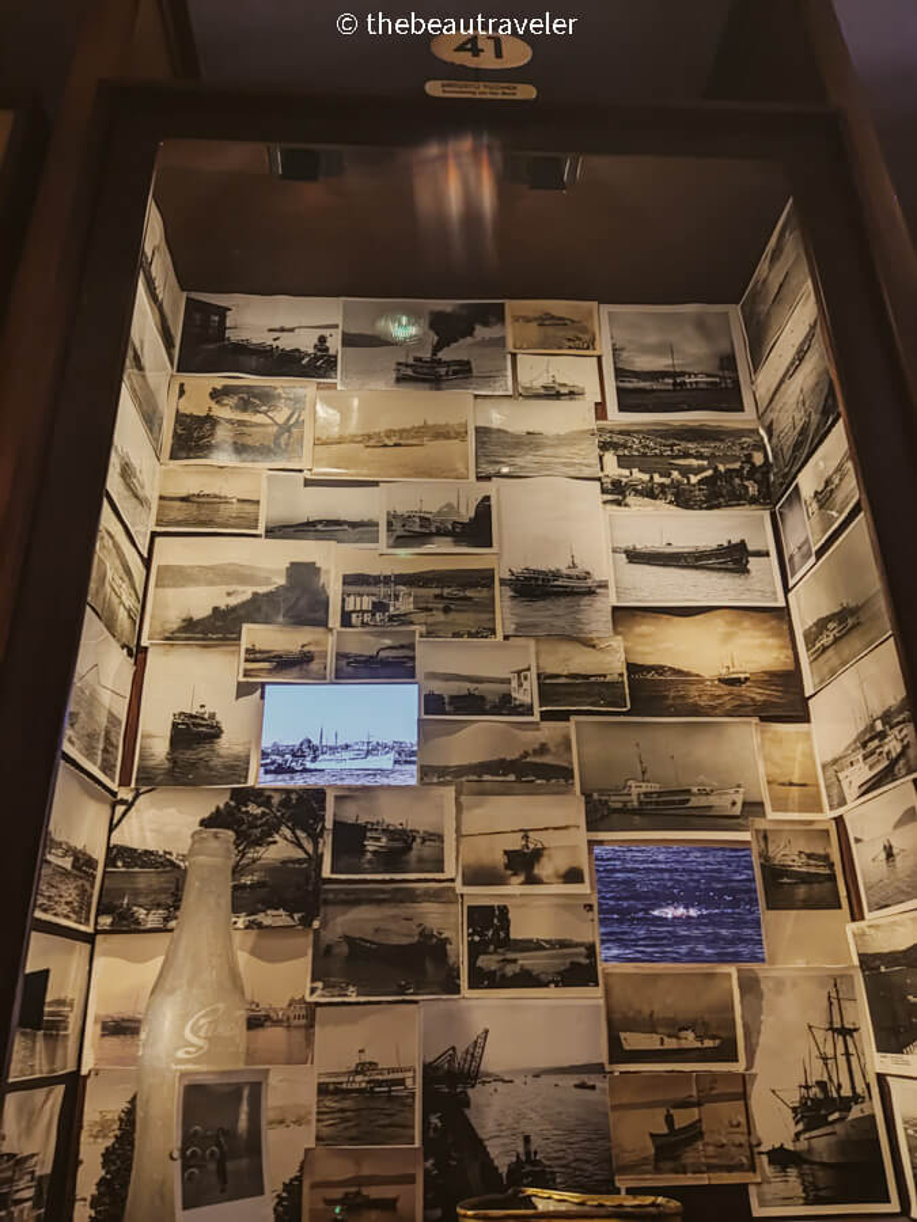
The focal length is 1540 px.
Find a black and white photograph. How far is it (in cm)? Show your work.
Pixel: (667, 775)
Edge pixels: (576, 770), (761, 781)
Size in the image = sqrt((761 - 576)^2 + (781 - 770)^2) = 185 px
Actual size ≈ 12.7 cm
Depth = focal length * actual size / size in the image = 1540 * 12.7 / 185 = 105.7 cm
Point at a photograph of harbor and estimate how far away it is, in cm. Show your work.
Pixel: (815, 1107)
Edge pixels: (791, 968), (832, 1213)
Size in the image = sqrt((832 - 791)^2 + (1213 - 968)^2) = 248 px
Actual size ≈ 15.8 cm
Depth = focal length * actual size / size in the image = 1540 * 15.8 / 248 = 98.1 cm
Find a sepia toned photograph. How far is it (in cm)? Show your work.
Pixel: (424, 346)
Edge pixels: (343, 341), (506, 350)
Size in the image = sqrt((506 - 343)^2 + (350 - 341)^2) = 163 px
Actual size ≈ 12.5 cm
Depth = focal length * actual size / size in the image = 1540 * 12.5 / 163 = 118.1 cm
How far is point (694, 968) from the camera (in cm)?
100.8
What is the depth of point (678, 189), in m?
1.06
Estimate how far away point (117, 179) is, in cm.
94.6
